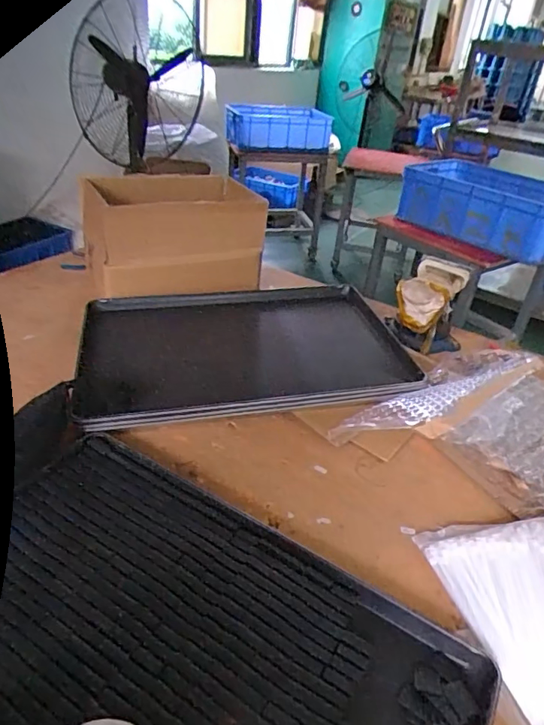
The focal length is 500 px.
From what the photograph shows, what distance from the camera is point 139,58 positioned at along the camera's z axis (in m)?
2.13

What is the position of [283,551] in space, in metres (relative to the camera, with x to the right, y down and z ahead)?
(0.014, 0.229, 0.602)

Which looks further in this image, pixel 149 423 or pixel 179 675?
pixel 149 423

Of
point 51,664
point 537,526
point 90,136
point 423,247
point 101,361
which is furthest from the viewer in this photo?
point 90,136

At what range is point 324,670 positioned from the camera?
0.50m

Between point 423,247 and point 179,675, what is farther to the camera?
point 423,247

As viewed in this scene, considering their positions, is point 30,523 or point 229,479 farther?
point 229,479

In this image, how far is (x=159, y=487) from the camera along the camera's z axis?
66.5cm

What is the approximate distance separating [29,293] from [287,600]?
894 mm

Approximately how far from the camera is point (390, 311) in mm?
1202

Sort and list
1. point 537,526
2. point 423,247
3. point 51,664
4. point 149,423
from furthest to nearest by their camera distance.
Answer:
point 423,247, point 149,423, point 537,526, point 51,664

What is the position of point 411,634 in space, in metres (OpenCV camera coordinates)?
(0.152, 0.297, 0.541)

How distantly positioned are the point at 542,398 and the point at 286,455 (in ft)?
1.64

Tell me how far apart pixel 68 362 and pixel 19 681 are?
1.889ft

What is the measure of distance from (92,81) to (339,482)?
6.716 feet

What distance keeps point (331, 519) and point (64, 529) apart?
34.3 centimetres

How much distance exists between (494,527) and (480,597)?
106 millimetres

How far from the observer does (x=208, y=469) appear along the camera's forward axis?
2.403 ft

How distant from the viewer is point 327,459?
77.0 cm

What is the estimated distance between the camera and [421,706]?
484 millimetres

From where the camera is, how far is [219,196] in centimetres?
110.1

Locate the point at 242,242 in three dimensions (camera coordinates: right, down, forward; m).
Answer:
(-0.067, -0.270, 1.120)

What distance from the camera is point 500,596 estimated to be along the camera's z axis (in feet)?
1.91
